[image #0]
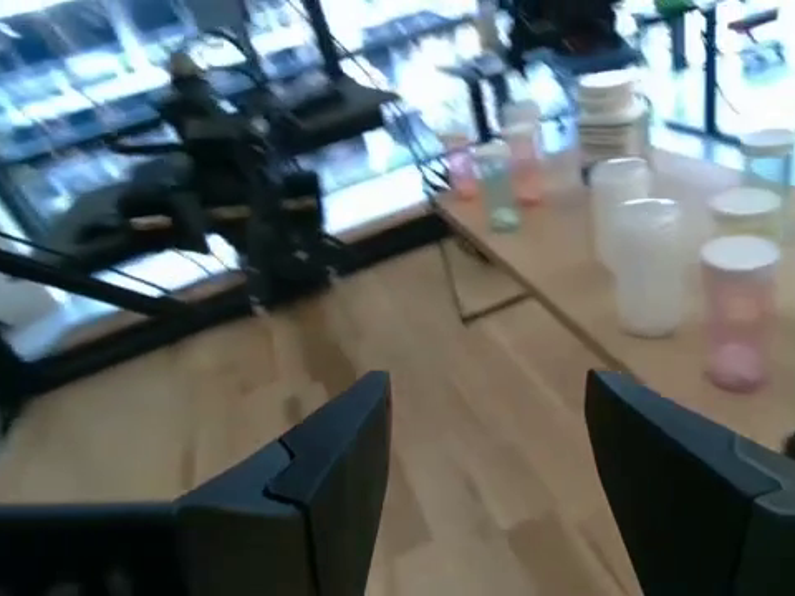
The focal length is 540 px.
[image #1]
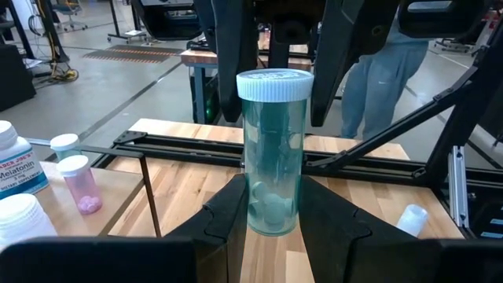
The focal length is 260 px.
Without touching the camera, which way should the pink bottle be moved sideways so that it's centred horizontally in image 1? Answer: Right.
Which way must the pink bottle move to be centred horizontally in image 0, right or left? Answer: Left.
